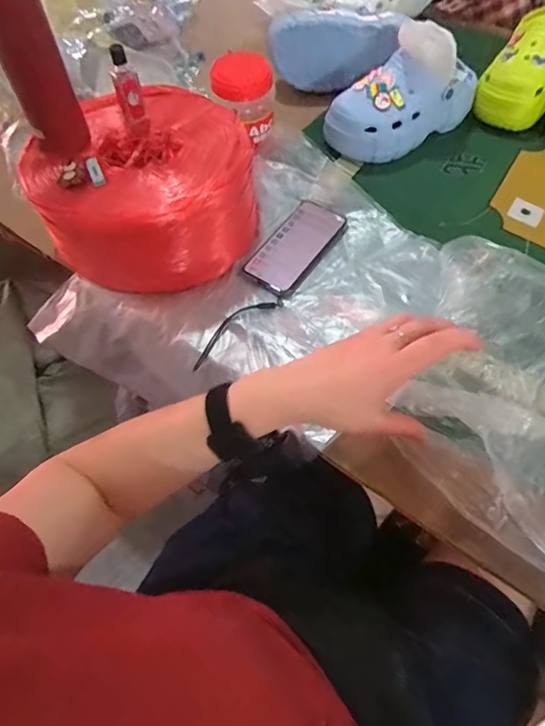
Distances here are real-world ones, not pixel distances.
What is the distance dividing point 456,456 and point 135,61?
0.748 meters

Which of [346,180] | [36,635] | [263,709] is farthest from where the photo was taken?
[346,180]

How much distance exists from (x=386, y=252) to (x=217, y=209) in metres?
0.236

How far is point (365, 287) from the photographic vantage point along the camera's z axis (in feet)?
1.993

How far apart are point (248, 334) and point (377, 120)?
0.398 meters

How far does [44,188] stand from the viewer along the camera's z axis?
0.582 meters

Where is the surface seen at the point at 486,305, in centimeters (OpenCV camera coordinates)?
(24.4, -6.5, 53.8)

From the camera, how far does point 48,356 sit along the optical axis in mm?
1022

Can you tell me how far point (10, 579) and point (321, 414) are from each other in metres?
0.231

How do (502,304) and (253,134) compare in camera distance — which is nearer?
(502,304)

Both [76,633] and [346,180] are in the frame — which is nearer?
[76,633]

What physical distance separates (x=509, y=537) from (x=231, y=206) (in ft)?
1.538

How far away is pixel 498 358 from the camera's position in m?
0.521

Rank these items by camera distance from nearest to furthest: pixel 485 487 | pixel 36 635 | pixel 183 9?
pixel 36 635 → pixel 485 487 → pixel 183 9

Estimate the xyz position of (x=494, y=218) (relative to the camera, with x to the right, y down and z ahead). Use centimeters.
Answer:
(31.9, -20.7, 67.7)

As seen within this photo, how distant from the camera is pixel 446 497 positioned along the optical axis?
1.526 ft

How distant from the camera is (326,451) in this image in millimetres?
502

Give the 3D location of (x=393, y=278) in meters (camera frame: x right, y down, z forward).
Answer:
(0.157, -0.110, 0.613)

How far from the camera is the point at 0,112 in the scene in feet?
2.350

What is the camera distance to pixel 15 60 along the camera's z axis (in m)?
0.504

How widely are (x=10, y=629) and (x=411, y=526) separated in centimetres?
68.0

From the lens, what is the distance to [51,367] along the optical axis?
1.036 meters

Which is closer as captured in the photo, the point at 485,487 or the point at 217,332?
the point at 485,487
